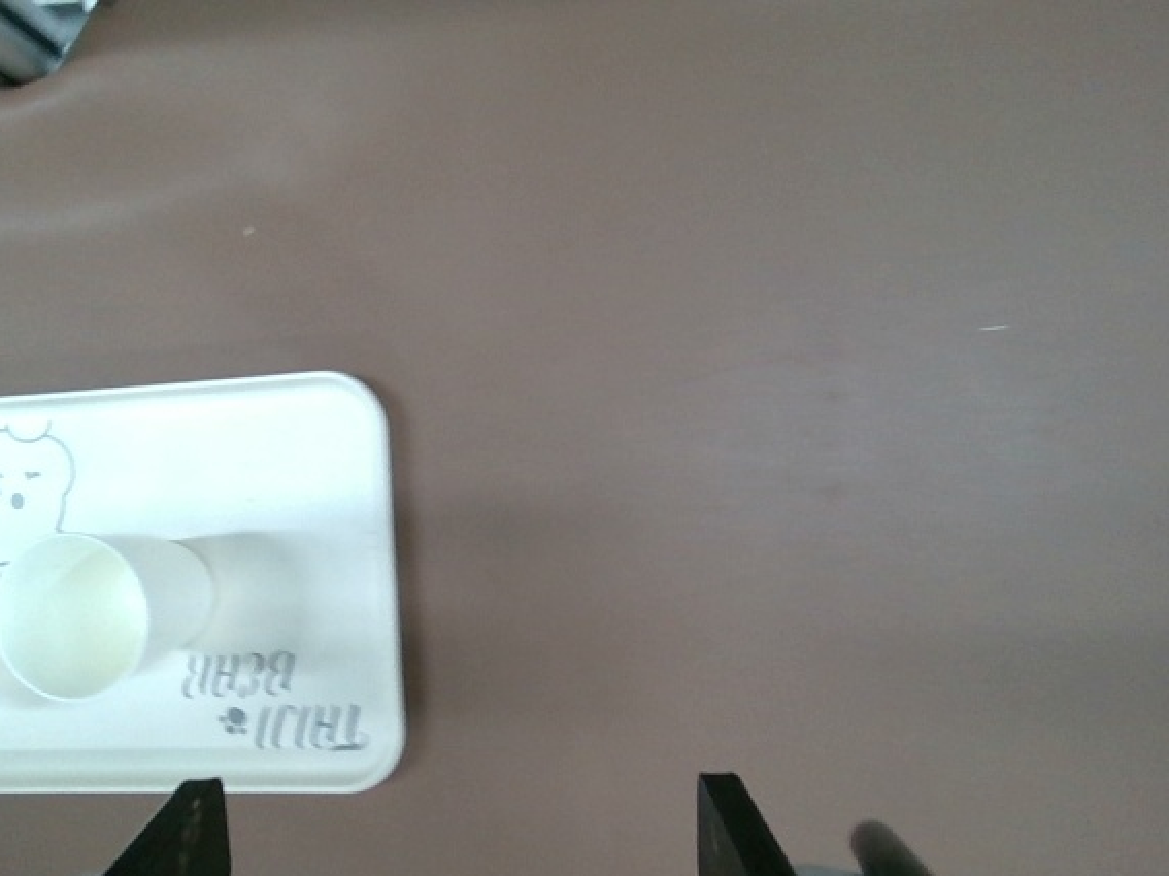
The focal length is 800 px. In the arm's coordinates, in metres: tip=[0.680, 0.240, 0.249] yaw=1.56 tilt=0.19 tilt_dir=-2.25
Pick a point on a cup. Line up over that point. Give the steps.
Cup: pixel (89, 607)
Where the gripper would land: (561, 612)
Gap right in the picture ≈ -0.246 m
Gap up in the picture ≈ 0.005 m
Picture right, in the arm's axes = (cos(yaw), sin(yaw)) = (cos(1.56), sin(1.56)) = (0.011, 1.000)
Picture up, in the arm's axes = (-sin(yaw), cos(yaw)) = (-1.000, 0.011)
Move = gap right * picture right + gap up * picture up = -0.246 * (0.011, 1.000) + 0.005 * (-1.000, 0.011) = (-0.008, -0.246) m
New position = tip + move = (0.680, 0.240) + (-0.008, -0.246) = (0.672, -0.006) m
Length of the move = sqrt((-0.008)^2 + (-0.246)^2) = 0.246 m
Lined up already (within 0.02 m)? 0.246 >= 0.02, so no
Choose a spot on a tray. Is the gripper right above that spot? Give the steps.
Tray: pixel (264, 473)
Where the gripper would land: (561, 612)
Gap right in the picture ≈ -0.159 m
Gap up in the picture ≈ 0.074 m
Picture right, in the arm's axes = (cos(yaw), sin(yaw)) = (cos(1.56), sin(1.56)) = (0.011, 1.000)
Picture up, in the arm's axes = (-sin(yaw), cos(yaw)) = (-1.000, 0.011)
Move = gap right * picture right + gap up * picture up = -0.159 * (0.011, 1.000) + 0.074 * (-1.000, 0.011) = (-0.076, -0.158) m
New position = tip + move = (0.680, 0.240) + (-0.076, -0.158) = (0.604, 0.082) m
Length of the move = sqrt((-0.076)^2 + (-0.158)^2) = 0.175 m
Lined up (within 0.02 m)? 0.175 >= 0.02, so no
